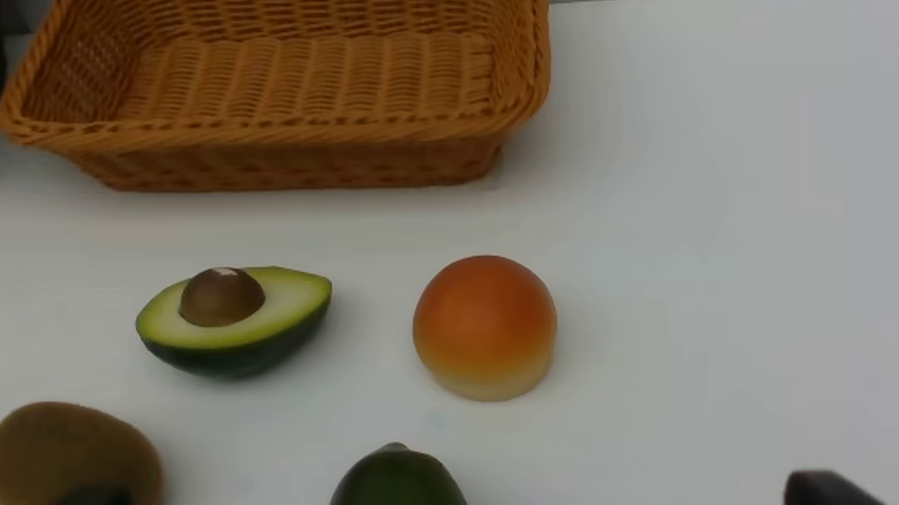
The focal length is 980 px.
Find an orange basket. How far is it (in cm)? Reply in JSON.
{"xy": [381, 60], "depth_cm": 65.6}
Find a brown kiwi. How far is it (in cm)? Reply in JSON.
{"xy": [52, 449], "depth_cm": 39.9}
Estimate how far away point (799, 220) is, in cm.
52.8
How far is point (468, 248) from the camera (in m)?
0.528
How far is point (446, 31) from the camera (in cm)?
67.1
